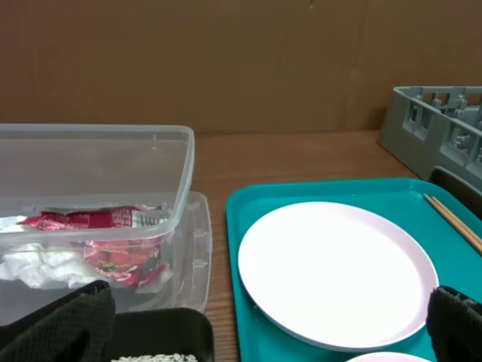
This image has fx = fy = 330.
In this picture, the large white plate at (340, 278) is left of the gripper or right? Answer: right
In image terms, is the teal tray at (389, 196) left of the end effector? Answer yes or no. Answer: No.
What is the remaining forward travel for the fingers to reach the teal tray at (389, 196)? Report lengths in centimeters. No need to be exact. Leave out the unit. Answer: 33
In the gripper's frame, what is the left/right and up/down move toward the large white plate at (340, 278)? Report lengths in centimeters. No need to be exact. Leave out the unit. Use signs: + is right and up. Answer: (6, -15)
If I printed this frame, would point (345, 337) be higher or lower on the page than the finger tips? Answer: Lower.
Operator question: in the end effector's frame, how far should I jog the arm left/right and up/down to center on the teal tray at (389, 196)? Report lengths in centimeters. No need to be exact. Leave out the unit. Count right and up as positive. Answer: (16, -14)
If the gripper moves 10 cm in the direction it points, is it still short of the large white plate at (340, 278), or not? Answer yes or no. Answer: Yes.
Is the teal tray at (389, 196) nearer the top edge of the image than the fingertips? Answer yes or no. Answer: Yes.
